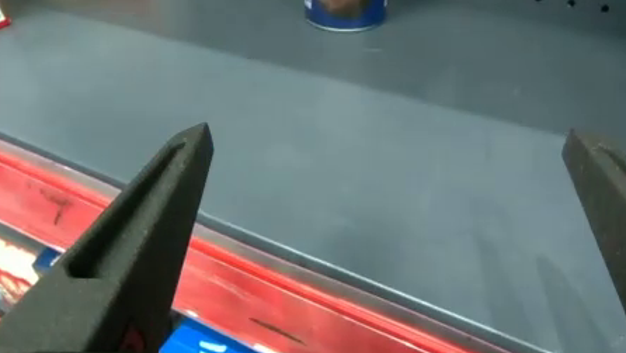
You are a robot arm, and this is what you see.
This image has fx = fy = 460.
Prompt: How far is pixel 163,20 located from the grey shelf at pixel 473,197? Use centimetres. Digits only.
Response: 29.9

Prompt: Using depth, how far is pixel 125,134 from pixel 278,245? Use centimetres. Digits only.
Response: 12.6

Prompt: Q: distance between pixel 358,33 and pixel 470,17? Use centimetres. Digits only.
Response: 10.0

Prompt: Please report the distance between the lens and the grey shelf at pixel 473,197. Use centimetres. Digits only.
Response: 22.5

